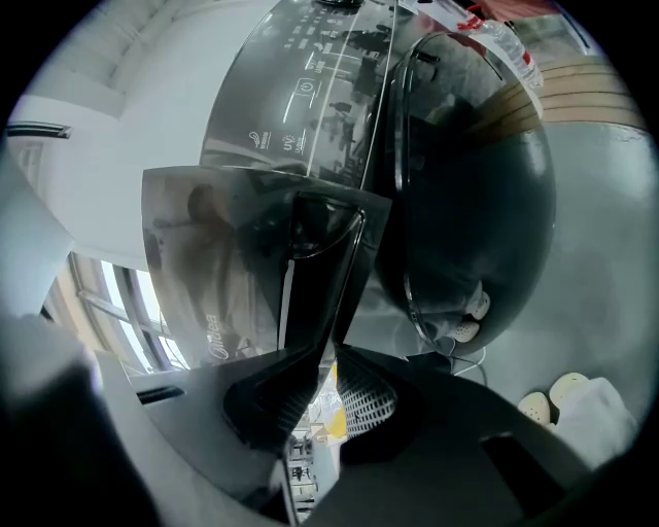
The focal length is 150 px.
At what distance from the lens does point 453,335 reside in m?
0.30
